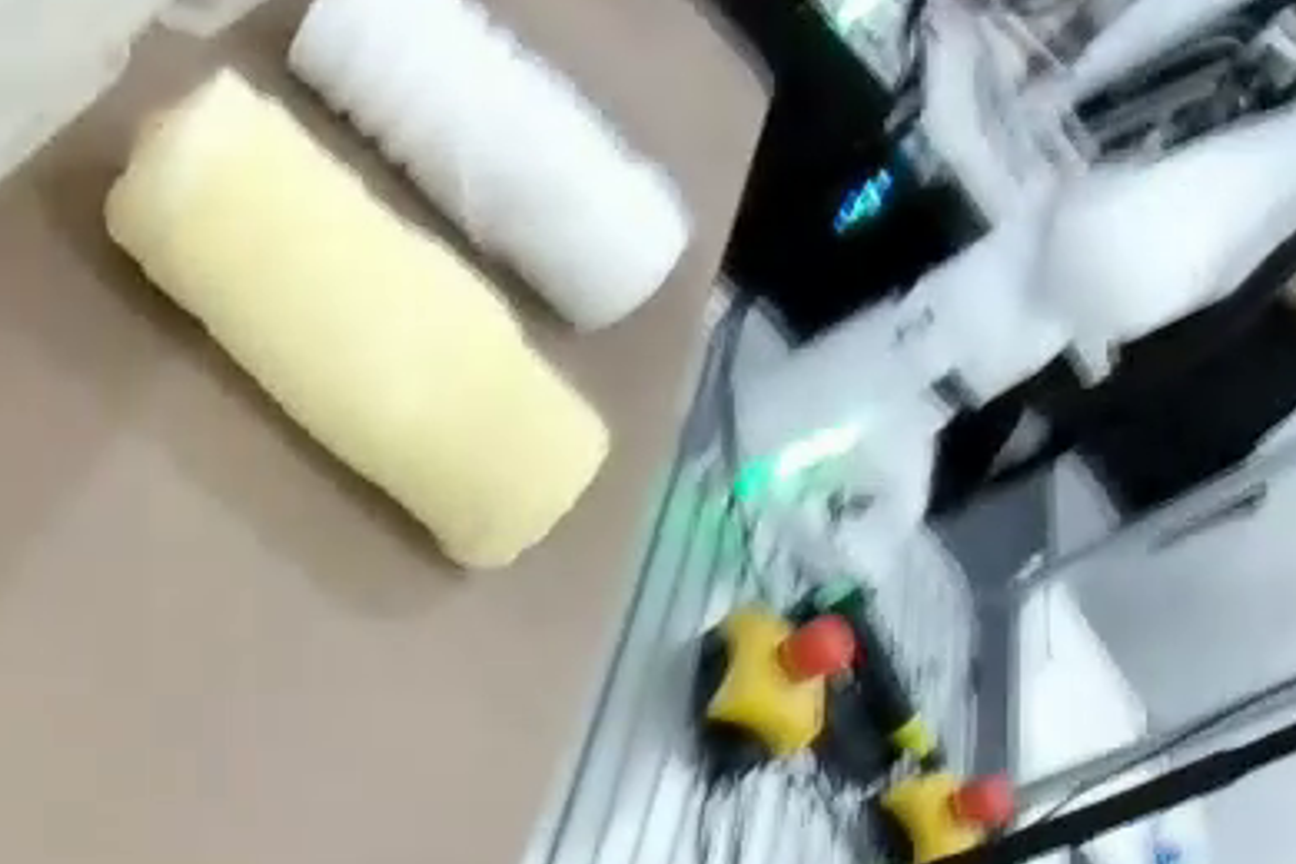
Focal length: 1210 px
In reality, the yellow towel is 0.084m wide.
A ruler laid along the yellow towel would read about 0.209m.
